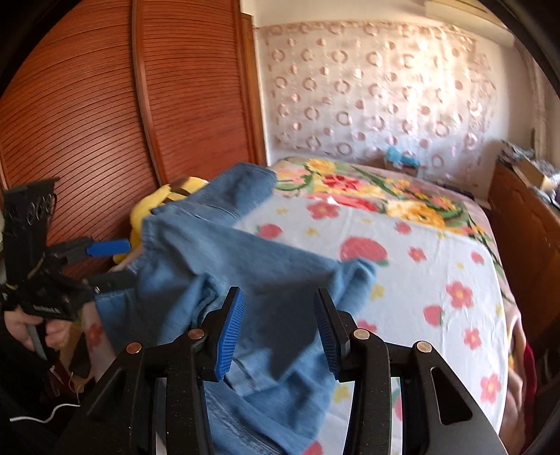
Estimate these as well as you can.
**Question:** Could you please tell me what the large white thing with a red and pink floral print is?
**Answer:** A bedsheet

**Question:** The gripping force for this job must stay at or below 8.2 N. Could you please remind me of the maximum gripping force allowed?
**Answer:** 8.2 N

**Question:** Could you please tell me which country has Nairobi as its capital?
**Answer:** Kenya

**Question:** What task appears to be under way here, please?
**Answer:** Handling or folding a garment

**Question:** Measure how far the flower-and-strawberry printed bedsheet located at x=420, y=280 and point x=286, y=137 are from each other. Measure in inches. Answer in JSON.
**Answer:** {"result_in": 83.6}

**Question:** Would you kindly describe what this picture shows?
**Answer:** A bedroom with a crumpled blue-grey garment lying on a bed, black grippers with blue tips in the foreground and at the left, and a patterned curtain behind.

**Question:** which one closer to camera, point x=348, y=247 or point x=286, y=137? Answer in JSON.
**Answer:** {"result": "point x=348, y=247"}

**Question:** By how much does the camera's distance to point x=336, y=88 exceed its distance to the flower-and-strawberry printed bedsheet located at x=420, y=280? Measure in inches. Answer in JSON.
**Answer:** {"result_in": 49.8}

